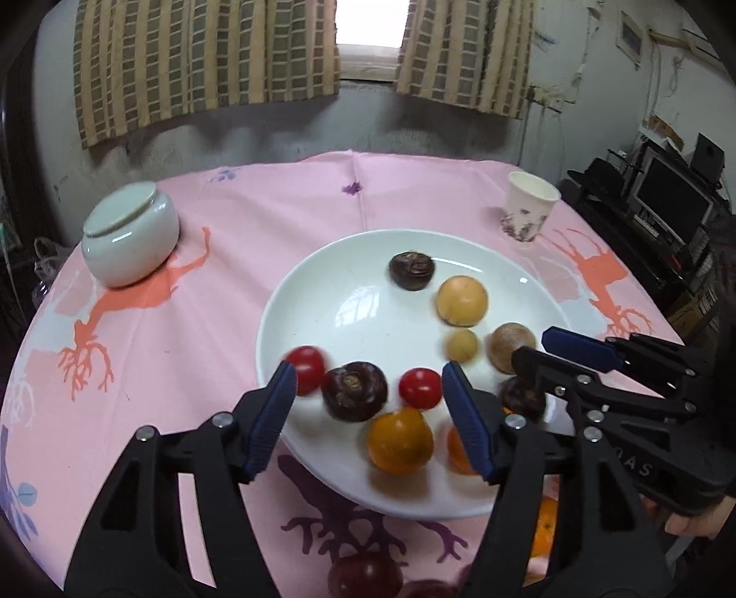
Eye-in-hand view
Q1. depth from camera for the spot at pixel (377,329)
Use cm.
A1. About 22.7 centimeters from the camera.

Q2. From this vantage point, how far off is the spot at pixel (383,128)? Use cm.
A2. Around 82.4 centimeters.

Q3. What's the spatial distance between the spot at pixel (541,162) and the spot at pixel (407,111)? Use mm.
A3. Close to 641 millimeters.

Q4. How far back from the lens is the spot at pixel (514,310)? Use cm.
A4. Roughly 24.4 centimeters from the viewpoint.

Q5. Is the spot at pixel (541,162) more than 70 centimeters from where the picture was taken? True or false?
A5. true

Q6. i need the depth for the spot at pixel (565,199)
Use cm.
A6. 106.3 centimeters or so.

